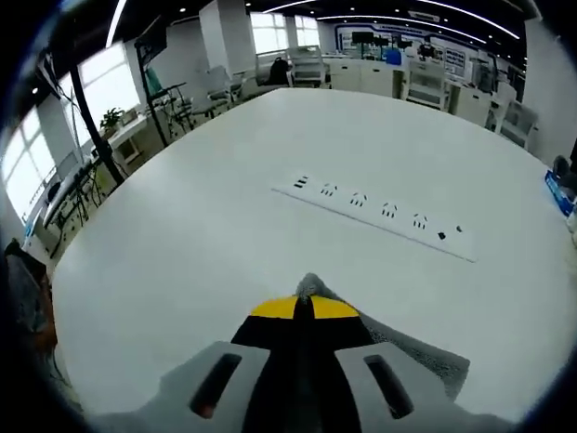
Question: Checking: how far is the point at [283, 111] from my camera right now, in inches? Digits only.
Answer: 20.4

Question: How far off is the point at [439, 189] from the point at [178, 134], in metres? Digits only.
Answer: 3.054

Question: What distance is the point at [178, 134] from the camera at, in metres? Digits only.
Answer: 2.377

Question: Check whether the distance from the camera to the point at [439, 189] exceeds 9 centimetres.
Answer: yes

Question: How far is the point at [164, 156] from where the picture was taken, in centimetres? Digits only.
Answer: 45.1

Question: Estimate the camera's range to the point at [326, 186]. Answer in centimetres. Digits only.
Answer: 26.4

